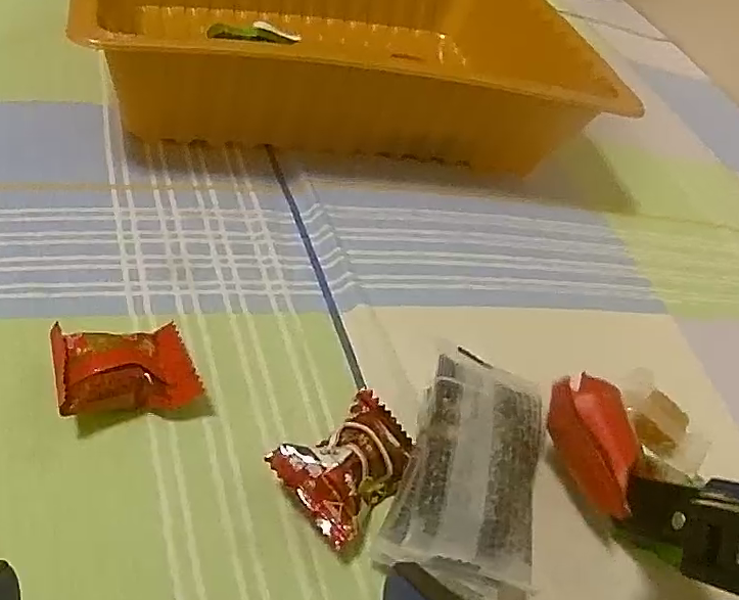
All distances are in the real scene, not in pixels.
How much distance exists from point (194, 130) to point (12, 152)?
83mm

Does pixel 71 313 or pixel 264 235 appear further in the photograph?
pixel 264 235

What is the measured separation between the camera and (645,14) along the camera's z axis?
28.89 inches

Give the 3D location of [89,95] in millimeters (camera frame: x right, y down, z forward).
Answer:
(-135, -105, 354)

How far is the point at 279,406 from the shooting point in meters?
0.253

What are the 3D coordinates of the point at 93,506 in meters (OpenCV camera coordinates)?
(-0.079, 0.059, 0.203)

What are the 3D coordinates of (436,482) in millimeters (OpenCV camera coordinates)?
(21, 53, 220)

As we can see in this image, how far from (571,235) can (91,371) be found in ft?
0.830

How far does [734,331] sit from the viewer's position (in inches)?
14.50

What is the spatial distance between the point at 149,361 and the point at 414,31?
1.174ft

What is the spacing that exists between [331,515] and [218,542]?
0.034 meters

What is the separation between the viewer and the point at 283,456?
21.8cm

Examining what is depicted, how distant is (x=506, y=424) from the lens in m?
0.243

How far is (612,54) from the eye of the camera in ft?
1.983

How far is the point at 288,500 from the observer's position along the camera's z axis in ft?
0.743

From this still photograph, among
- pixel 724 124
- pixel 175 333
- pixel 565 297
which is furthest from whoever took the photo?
pixel 724 124

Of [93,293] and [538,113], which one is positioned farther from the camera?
[538,113]

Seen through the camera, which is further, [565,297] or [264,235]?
[565,297]

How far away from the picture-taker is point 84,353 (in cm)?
22.2

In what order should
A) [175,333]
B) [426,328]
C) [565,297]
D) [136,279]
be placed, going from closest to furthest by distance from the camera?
1. [175,333]
2. [136,279]
3. [426,328]
4. [565,297]

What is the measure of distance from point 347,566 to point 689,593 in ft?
0.426

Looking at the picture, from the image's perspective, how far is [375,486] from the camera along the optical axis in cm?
23.2

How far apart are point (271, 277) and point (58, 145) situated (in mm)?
119
